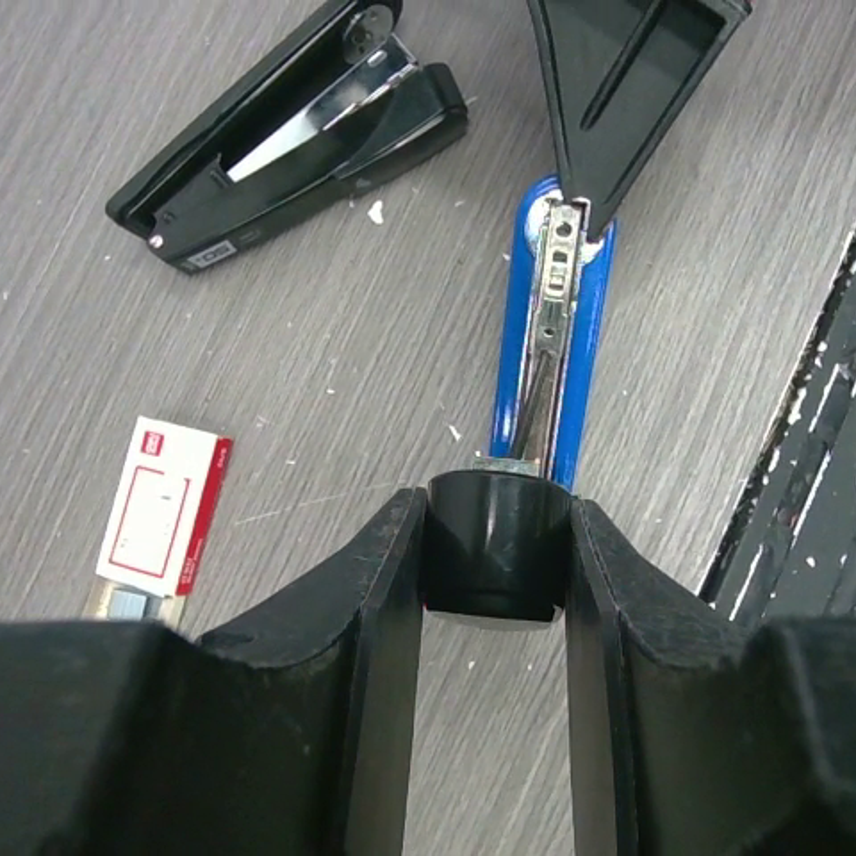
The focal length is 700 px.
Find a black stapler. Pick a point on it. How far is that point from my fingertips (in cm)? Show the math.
Where the fingertips would meet: pixel (488, 510), depth ≈ 14.9 cm
Black stapler: pixel (339, 111), depth ≈ 29.4 cm
Forward = object depth − fingertip depth = 29.4 − 14.9 = 14.5 cm
Right of the fingertips ≈ -6.5 cm
Down from the fingertips ≈ -15.2 cm
Straight-line distance = √(forward² + right² + down²) = √(14.5² + (-6.5)² + (-15.2)²) = 22.0 cm
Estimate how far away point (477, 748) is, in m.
0.271
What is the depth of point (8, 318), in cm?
32.8
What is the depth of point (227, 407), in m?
0.307
